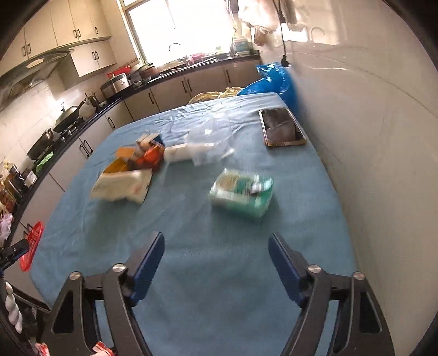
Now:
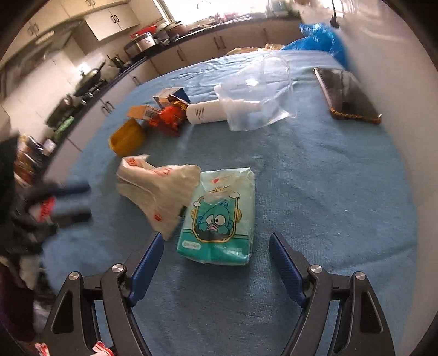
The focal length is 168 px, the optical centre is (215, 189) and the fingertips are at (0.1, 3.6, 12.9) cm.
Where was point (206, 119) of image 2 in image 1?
[178, 158]
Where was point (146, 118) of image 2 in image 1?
[133, 158]
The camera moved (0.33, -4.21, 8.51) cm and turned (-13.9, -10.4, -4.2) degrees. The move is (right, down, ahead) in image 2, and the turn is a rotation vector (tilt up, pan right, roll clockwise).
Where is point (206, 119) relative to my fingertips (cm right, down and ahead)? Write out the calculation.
Match in image 1: (178, 158)
Lens distortion: small
Corrected for the turn = (178, 158) rotated by (13.9, 10.4, 4.2) degrees = (212, 112)
Disparity in y = 112 - 119 = -7 px, too small to triangulate
Estimated depth ≈ 21.6 cm
Right of the camera ≈ -1.2 cm
Down from the camera ≈ -9.5 cm
Offset = (right, down, depth) - fingertips = (-1.2, -9.5, 21.6) - (0.1, 3.6, 12.9) = (-1.3, -13.1, 8.7) cm
Between the fingers? no
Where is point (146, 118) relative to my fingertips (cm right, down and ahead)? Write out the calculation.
Match in image 1: (133, 158)
Lens distortion: significant, but it mostly cancels in the depth
Corrected for the turn = (133, 158) rotated by (13.9, 10.4, 4.2) degrees = (167, 112)
Disparity in x = 167 - 146 = 21 px
Pixels from centre = 167 - 215 = -48 px
Depth = (focal length * move right - pixels from centre * move ahead) / disparity = (168 * 0.33 - (-48) * 8.51) / 21 = (55.44 - (-408.48)) / 21 = 463.92 / 21 = 22.1 cm
Right of the camera ≈ -10.3 cm
Down from the camera ≈ -10.5 cm
Offset = (right, down, depth) - fingertips = (-10.3, -10.5, 22.1) - (0.1, 3.6, 12.9) = (-10.4, -14.1, 9.2) cm
Between the fingers? no
